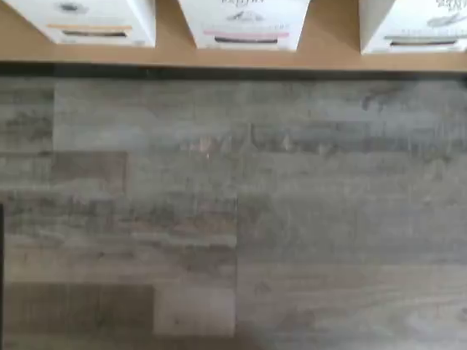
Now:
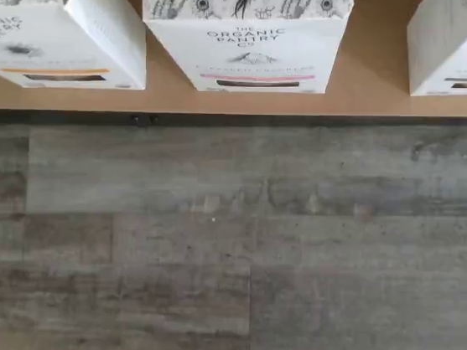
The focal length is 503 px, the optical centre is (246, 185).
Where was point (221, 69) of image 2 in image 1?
[220, 26]
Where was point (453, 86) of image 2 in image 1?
[390, 44]
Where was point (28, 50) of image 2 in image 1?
[76, 8]
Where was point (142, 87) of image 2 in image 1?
[153, 43]
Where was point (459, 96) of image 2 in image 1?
[396, 54]
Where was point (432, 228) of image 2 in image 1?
[378, 161]
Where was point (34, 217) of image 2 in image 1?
[59, 155]
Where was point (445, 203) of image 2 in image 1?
[389, 142]
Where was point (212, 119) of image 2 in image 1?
[206, 76]
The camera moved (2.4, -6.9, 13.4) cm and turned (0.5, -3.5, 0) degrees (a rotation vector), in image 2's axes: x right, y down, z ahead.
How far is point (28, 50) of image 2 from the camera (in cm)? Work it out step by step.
Same point in image 1: (76, 8)
Lens distortion: small
Without the rotation = (76, 8) rotated by (-0.5, 3.5, 0) degrees = (110, 16)
Disparity in x = 110 - 28 = 82 px
Pixels from centre = 110 - 246 = -136 px
Depth = (focal length * move right - pixels from centre * move ahead) / disparity = (503 * 2.4 - (-136) * 13.4) / 82 = (1207.2 - (-1822.4)) / 82 = 3029.6 / 82 = 36.9 cm
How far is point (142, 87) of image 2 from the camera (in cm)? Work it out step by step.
Same point in image 1: (153, 43)
Lens distortion: small
Without the rotation = (153, 43) rotated by (-0.5, 3.5, 0) degrees = (185, 49)
Disparity in x = 185 - 142 = 43 px
Pixels from centre = 185 - 246 = -61 px
Depth = (focal length * move right - pixels from centre * move ahead) / disparity = (503 * 2.4 - (-61) * 13.4) / 43 = (1207.2 - (-817.4)) / 43 = 2024.6 / 43 = 47.1 cm
